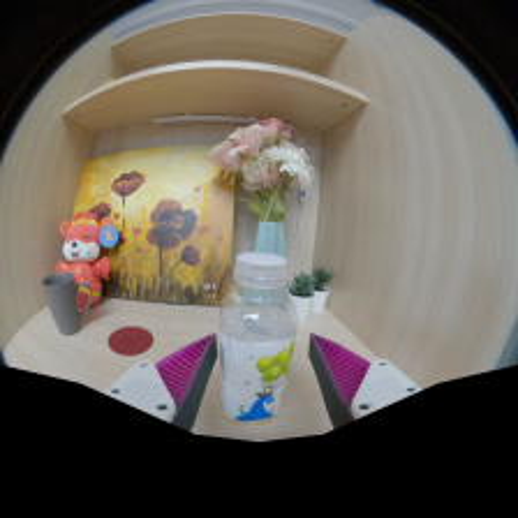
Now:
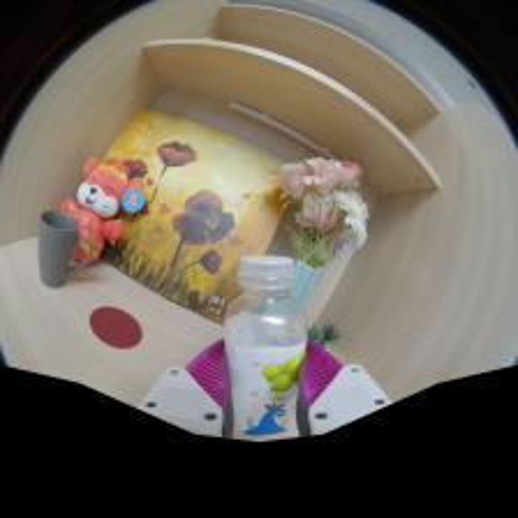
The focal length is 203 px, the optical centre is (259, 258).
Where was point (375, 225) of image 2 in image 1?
[327, 161]
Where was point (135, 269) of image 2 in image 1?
[133, 291]
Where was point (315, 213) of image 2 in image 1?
[257, 176]
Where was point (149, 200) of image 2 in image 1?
[121, 230]
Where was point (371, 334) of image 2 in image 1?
[358, 261]
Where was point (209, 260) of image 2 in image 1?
[188, 255]
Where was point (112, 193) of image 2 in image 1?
[89, 239]
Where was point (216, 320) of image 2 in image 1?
[215, 304]
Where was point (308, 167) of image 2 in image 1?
[233, 141]
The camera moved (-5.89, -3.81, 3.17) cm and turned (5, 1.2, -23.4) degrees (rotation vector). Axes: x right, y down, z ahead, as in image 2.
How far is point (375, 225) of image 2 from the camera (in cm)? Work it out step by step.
Same point in image 1: (327, 161)
Lens distortion: too large to triangulate
Depth ≈ 48.6 cm
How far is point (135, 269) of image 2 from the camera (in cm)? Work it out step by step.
Same point in image 1: (133, 291)
Lens distortion: too large to triangulate
Depth ≈ 37.8 cm
